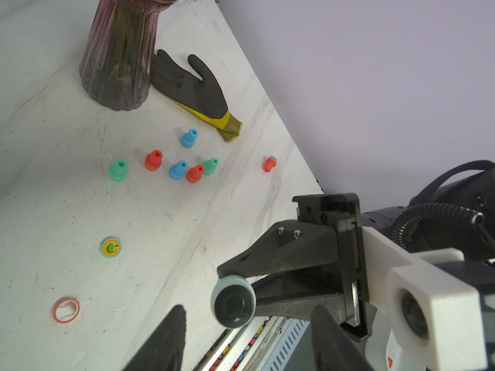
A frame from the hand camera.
If the hand keeps moving straight where it points, how far until the fingertips are level with the apple-printed cap at [111, 247]? No need to be exact.
=> ~20 centimeters
The gripper needs to line up with the apple-printed cap at [111, 247]; what side-to-side move does that take? No need to be exact.
=> left 21 centimeters
